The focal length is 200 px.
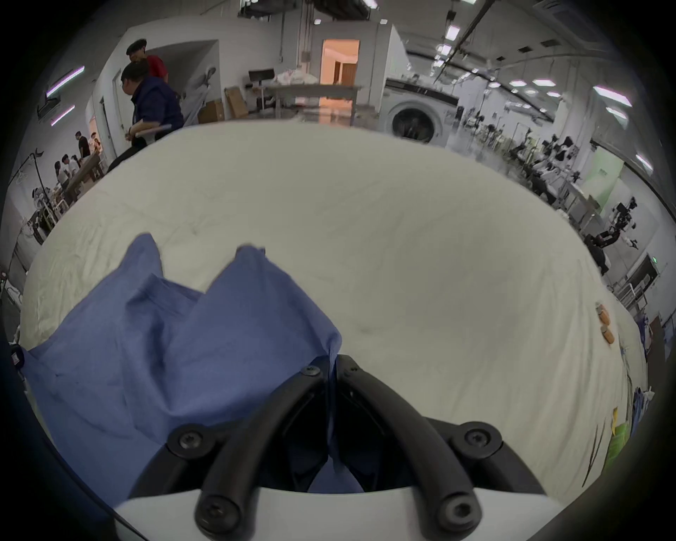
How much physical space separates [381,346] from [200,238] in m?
0.220

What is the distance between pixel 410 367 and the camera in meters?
0.131

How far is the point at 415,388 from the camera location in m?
0.121

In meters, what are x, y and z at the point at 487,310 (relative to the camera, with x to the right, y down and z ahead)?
(0.151, 0.040, 0.163)

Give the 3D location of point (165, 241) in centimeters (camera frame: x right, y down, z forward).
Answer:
(-21.8, -3.7, 19.0)

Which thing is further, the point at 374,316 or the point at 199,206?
the point at 199,206

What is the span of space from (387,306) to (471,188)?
36.7 centimetres

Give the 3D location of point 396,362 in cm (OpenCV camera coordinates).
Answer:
(4.3, 6.7, 13.3)

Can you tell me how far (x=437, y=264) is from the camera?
195mm

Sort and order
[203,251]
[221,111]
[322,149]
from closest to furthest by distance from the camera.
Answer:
[203,251] → [322,149] → [221,111]

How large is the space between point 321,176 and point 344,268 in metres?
0.185

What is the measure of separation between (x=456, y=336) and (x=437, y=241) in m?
0.117

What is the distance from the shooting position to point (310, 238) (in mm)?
204

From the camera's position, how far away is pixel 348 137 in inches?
18.41

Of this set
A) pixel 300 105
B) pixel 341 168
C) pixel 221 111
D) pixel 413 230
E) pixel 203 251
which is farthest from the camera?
pixel 300 105

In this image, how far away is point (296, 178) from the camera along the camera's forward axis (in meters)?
0.287

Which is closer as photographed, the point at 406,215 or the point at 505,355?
the point at 505,355

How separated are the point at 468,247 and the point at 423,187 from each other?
14.5 cm

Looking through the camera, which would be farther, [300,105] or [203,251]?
[300,105]

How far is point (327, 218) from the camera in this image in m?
0.226

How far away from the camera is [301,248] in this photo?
194 millimetres

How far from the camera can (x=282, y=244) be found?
0.196 meters

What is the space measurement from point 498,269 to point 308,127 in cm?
64.0
